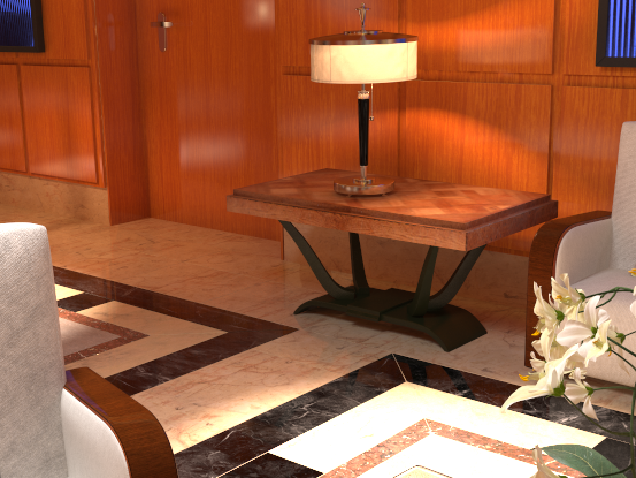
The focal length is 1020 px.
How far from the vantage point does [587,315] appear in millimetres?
1413

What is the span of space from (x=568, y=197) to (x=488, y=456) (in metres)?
1.60

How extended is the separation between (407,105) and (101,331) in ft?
5.95

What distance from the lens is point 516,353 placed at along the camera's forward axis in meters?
4.26

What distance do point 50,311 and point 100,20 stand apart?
4.40m

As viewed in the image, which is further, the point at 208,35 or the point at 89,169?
the point at 89,169

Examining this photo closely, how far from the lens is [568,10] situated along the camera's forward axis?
438 cm

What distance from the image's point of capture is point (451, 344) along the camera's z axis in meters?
4.30

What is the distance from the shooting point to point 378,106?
5.09 metres

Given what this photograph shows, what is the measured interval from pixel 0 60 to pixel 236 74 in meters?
2.01

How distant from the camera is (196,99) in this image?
253 inches

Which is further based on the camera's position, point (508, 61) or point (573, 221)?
point (508, 61)

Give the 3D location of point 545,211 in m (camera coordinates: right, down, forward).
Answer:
(0.94, -0.11, 4.32)

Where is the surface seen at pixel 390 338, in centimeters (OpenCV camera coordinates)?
(31, 43, 445)

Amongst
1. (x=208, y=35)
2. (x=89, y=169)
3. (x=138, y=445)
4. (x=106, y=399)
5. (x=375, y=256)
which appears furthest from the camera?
(x=89, y=169)

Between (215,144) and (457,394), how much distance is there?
3.05 meters

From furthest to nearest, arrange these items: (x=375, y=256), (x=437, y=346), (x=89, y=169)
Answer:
(x=89, y=169) → (x=375, y=256) → (x=437, y=346)

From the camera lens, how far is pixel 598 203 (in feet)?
14.6

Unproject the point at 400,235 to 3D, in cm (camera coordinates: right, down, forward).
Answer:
(32, -1, 406)

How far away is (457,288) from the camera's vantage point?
4509 mm

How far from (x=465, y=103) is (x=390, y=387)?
1.53m

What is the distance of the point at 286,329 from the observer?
180 inches

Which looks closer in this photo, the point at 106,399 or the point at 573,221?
the point at 106,399
